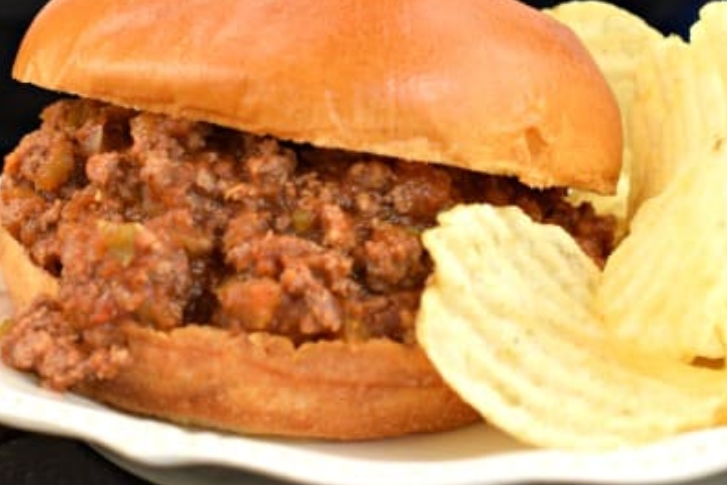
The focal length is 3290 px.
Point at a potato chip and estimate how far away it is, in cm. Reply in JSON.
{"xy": [621, 76], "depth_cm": 64.8}
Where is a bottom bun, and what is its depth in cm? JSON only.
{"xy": [261, 375], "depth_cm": 56.0}
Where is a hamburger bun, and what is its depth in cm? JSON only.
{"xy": [322, 98], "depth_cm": 57.2}
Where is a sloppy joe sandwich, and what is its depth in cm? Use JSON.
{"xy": [278, 180], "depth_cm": 58.6}
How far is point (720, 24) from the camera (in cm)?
62.5
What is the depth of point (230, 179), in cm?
59.1
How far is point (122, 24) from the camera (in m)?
0.591
